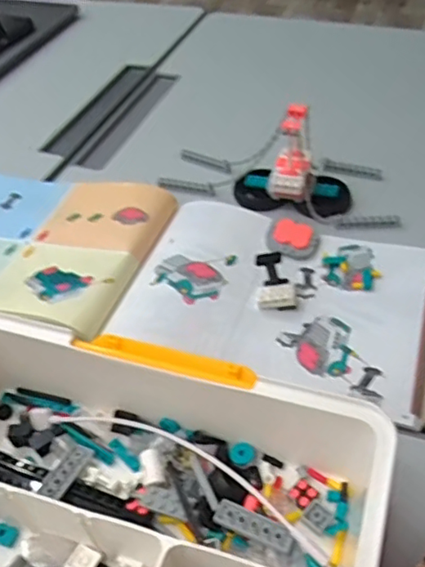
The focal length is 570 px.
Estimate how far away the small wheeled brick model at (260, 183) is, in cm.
56.9
